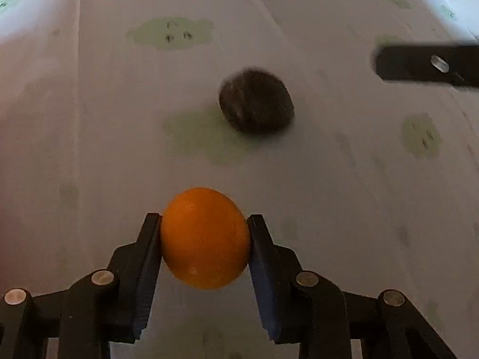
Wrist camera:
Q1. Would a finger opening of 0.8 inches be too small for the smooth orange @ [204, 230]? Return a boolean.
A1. true

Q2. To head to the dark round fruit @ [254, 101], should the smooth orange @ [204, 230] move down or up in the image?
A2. up

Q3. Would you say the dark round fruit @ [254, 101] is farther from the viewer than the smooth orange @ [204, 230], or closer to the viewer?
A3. farther

